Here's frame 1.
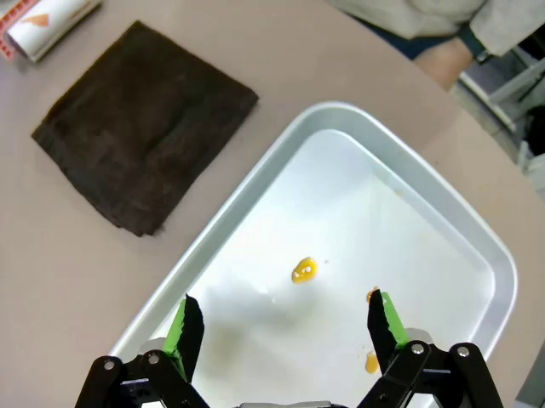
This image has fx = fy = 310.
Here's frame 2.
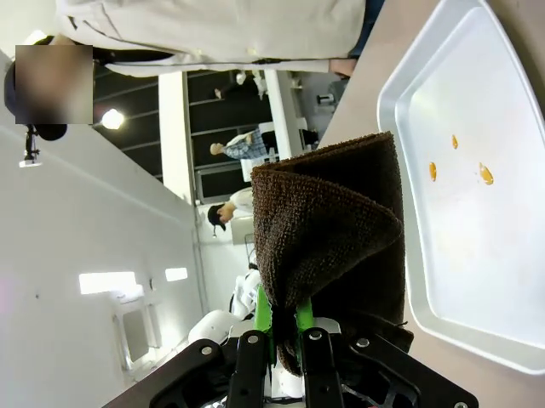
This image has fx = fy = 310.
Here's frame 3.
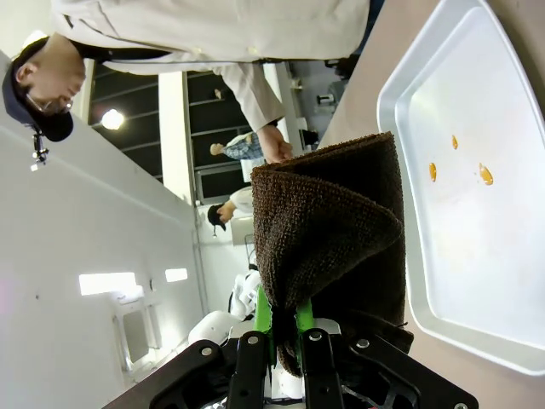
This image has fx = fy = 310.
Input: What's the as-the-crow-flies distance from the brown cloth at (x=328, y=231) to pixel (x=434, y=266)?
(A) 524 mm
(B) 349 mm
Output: B
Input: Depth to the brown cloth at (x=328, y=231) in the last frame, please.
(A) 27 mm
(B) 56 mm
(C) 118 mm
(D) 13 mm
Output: C
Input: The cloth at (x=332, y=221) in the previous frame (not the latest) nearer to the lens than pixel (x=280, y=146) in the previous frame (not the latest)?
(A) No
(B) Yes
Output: B
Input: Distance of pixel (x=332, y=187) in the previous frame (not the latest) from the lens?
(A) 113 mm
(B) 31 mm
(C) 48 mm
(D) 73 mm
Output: A
